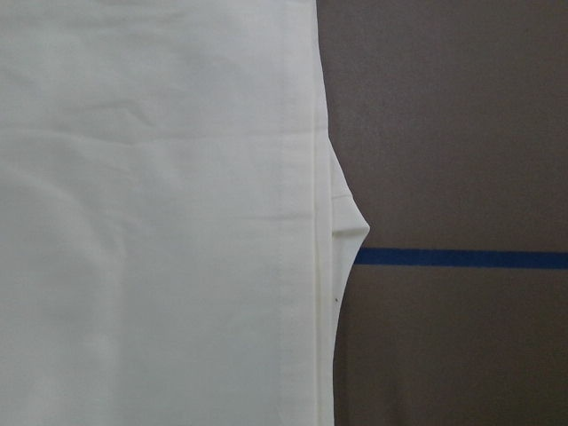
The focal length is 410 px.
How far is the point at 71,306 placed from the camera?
21.9cm

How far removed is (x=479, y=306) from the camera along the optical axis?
23.5 centimetres

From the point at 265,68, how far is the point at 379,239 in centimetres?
13.2

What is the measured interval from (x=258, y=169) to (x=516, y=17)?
0.706ft

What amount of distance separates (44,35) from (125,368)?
0.709 feet

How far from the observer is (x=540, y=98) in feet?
0.89

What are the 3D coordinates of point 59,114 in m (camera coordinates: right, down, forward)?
(-0.139, -0.060, 0.252)

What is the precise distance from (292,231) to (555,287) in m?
0.16

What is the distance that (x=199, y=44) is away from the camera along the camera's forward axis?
27.0 cm

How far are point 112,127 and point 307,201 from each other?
12.8cm

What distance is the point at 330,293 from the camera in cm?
23.1

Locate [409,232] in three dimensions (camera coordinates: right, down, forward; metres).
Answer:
(0.074, 0.012, 0.244)

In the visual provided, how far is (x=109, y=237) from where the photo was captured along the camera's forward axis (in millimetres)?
231

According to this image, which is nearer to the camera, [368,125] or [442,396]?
[442,396]

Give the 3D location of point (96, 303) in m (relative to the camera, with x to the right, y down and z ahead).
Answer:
(-0.101, 0.049, 0.220)

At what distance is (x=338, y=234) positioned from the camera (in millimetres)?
241

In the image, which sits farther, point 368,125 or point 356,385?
point 368,125

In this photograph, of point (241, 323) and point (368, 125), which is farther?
point (368, 125)

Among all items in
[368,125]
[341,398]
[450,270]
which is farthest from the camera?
[368,125]

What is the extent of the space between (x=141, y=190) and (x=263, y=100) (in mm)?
94

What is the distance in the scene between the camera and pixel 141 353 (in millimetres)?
216

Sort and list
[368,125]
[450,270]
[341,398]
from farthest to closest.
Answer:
[368,125] > [450,270] > [341,398]

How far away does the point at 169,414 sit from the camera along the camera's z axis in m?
0.21
